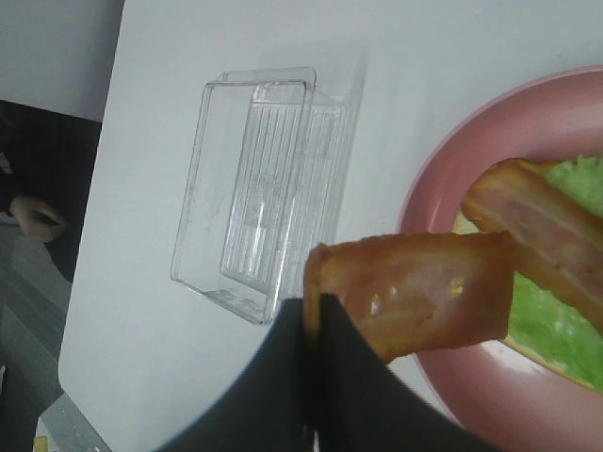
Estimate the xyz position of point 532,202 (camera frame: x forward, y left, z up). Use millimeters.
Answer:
(241, -117, 3)

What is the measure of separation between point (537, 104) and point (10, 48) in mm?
645

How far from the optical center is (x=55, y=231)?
1.071 metres

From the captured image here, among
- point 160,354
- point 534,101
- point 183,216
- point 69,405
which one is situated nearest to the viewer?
point 534,101

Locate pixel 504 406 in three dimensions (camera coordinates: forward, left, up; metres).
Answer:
(0.254, -0.108, -0.106)

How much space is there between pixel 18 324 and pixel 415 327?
2.921 metres

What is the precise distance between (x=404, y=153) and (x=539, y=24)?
0.110 metres

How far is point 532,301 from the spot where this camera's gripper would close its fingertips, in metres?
0.163

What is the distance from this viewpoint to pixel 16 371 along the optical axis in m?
2.534

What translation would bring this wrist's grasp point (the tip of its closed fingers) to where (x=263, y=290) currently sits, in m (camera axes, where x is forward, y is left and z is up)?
(0.288, 0.034, -0.040)

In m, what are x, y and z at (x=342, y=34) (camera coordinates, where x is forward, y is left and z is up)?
(0.381, -0.033, 0.140)

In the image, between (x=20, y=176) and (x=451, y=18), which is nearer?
(x=451, y=18)

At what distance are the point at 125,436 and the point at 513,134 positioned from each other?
512 mm

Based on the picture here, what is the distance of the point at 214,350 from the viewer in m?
0.447

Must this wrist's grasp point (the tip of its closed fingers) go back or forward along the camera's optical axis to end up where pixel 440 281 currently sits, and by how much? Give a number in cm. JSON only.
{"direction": "forward", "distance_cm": 6.1}

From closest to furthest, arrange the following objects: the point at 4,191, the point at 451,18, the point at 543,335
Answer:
the point at 543,335
the point at 451,18
the point at 4,191

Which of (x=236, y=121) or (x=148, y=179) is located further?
(x=148, y=179)

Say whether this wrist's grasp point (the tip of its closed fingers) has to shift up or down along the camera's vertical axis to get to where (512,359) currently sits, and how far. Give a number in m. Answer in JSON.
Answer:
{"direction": "down", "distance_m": 0.051}

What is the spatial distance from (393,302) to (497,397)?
133mm

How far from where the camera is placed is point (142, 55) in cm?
61.3

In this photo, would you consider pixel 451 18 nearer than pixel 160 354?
Yes

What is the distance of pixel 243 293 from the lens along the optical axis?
0.412 meters

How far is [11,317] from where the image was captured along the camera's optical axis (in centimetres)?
263.9

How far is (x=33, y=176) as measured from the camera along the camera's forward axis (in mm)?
1090

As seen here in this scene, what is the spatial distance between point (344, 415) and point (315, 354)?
0.110 feet

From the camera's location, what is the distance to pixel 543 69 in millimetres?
277

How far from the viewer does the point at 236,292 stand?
404mm
